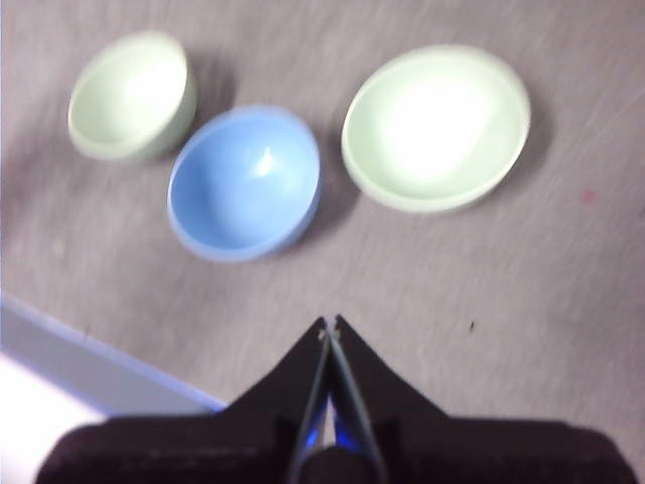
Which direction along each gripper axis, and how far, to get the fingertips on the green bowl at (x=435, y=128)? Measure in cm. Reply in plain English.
Shift 9.3 cm to the right, 2.0 cm up and 29.0 cm forward.
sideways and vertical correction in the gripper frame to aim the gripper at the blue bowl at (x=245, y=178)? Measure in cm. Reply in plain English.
The alignment correction needed for the blue bowl at (x=245, y=178) in the tool frame is 8.1 cm to the left and 3.0 cm down.
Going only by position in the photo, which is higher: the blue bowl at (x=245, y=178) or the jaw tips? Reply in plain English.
The blue bowl at (x=245, y=178) is higher in the photo.
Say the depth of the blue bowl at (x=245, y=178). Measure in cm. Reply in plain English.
Estimated at 43.6 cm.
